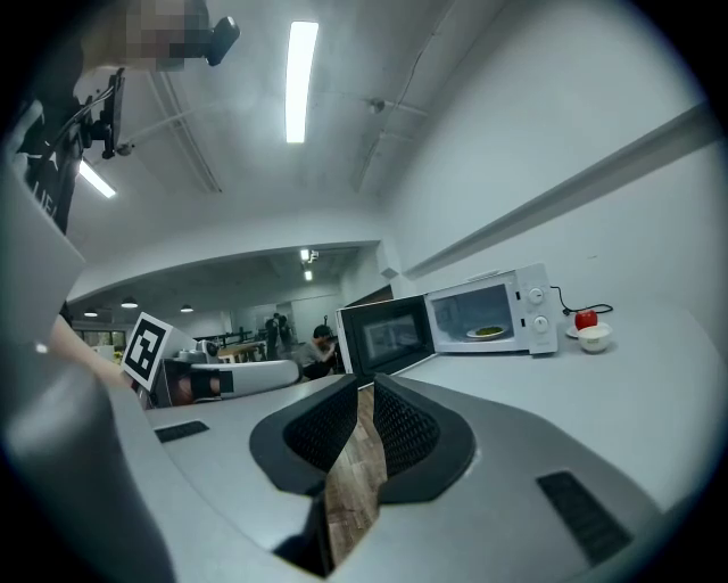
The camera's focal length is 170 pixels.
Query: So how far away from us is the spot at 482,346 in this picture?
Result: The depth is 48.9 cm.
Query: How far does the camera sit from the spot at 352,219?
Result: Close to 275.0 cm.
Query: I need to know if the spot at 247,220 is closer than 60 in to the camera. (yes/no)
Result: No
